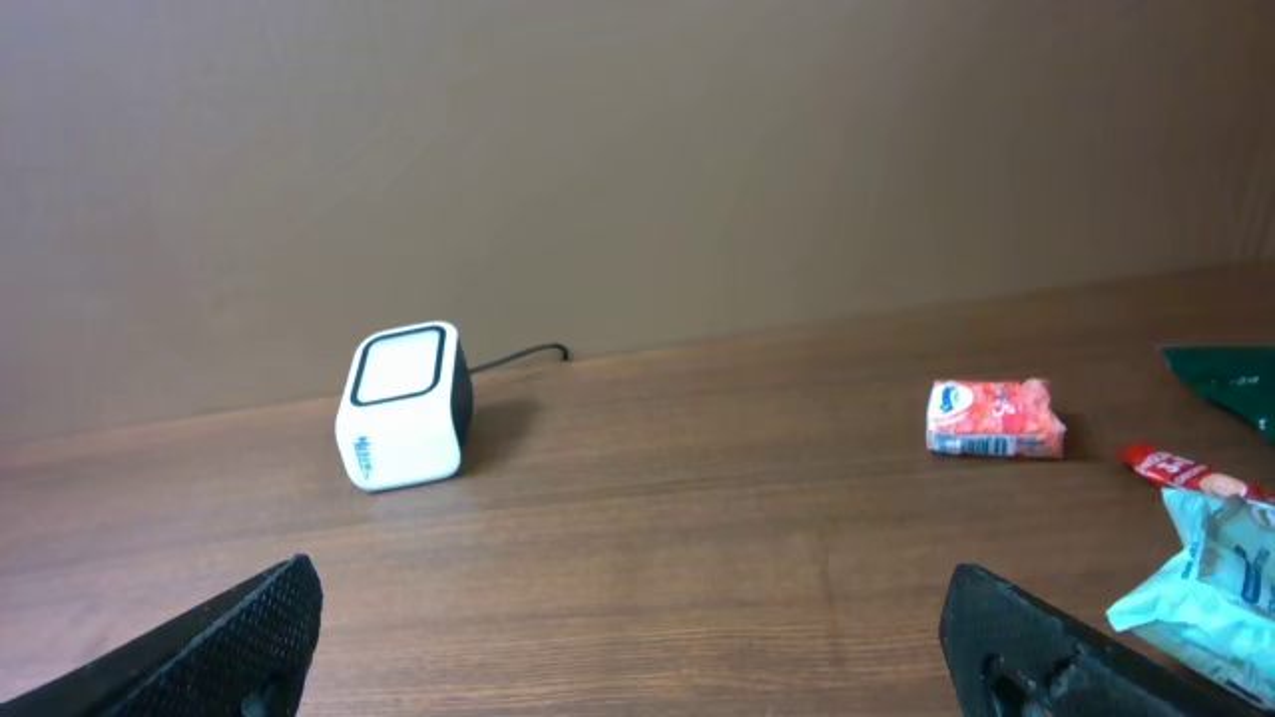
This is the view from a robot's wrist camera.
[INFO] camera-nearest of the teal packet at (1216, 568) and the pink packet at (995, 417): teal packet
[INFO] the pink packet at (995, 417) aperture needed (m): 0.049
